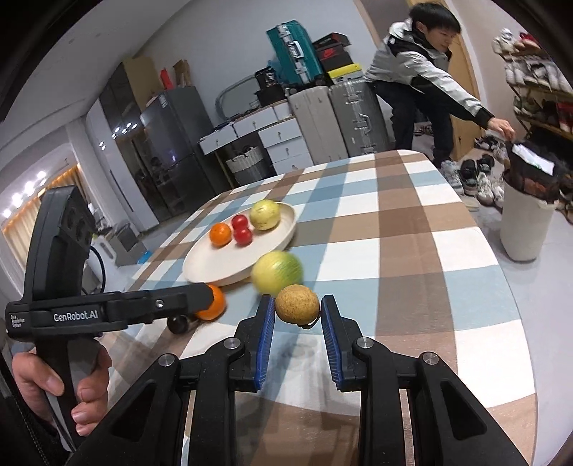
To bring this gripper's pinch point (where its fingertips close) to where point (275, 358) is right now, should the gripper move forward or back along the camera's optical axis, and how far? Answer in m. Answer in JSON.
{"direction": "forward", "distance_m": 0.049}

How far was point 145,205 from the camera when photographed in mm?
2766

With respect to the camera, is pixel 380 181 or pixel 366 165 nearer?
pixel 380 181

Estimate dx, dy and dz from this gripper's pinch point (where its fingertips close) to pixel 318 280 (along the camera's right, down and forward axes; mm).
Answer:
(24, 0, 112)

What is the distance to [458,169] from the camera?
3.436 ft

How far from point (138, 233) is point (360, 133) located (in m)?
3.69

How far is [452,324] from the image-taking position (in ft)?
0.46

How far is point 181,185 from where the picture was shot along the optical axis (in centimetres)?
227.9

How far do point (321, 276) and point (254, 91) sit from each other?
2360 mm

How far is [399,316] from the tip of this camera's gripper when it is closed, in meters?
0.10

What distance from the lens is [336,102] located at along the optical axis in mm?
1449

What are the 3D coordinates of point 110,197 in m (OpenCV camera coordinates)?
(-3.137, -0.857, 2.639)

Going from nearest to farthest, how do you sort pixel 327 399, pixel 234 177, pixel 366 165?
pixel 327 399 → pixel 366 165 → pixel 234 177

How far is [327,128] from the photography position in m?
1.63

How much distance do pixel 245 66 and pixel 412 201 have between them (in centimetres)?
243.4

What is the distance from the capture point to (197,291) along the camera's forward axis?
21.2cm

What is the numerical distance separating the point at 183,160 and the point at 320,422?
99.93 inches

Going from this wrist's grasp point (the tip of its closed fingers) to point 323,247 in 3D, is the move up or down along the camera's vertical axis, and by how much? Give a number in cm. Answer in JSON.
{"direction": "up", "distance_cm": 3.7}

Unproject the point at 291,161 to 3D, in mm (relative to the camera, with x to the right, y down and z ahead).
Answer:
(-43, -796, 1907)

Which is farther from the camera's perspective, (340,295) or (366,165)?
(366,165)

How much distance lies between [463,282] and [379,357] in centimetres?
16.0

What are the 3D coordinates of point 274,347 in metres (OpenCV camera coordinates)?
(-0.020, 0.092, 0.190)

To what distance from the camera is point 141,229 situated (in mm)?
3102

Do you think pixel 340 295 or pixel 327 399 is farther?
pixel 340 295

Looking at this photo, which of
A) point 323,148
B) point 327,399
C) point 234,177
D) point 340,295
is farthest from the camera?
point 234,177

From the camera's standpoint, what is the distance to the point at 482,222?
2.592ft

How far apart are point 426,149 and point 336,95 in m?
0.99
